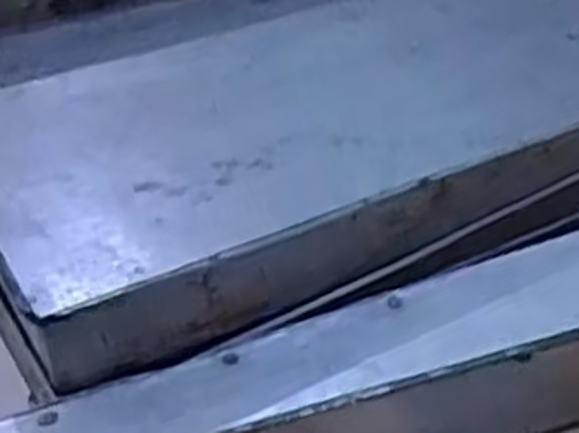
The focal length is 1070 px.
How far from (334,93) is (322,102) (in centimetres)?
1.3

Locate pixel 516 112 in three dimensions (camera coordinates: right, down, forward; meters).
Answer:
(0.167, -0.076, 0.781)

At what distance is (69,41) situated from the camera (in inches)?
32.03

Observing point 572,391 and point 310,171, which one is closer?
point 572,391

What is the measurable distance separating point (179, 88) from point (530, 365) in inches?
15.07

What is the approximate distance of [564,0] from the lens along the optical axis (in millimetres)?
872

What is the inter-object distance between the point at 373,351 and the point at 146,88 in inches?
12.03

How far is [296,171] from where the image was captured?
0.711 m

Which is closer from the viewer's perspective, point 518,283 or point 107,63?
point 518,283

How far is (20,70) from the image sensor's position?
2.592 feet

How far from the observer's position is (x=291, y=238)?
0.559 metres

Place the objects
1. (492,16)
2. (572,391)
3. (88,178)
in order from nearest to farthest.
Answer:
(572,391) < (88,178) < (492,16)

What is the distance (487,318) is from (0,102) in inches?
15.39

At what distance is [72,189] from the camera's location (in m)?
0.690

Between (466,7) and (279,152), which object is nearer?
(279,152)

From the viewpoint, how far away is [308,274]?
58.2 centimetres

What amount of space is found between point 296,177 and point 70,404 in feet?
0.777

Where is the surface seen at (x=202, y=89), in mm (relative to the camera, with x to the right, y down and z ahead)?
(-61, -89, 757)

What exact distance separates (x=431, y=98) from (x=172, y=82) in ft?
0.615

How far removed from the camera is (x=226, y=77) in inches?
30.59

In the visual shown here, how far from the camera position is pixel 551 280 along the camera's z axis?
596 mm

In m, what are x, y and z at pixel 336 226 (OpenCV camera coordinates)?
(0.025, 0.005, 0.575)

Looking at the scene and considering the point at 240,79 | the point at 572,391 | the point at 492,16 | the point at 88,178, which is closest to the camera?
the point at 572,391
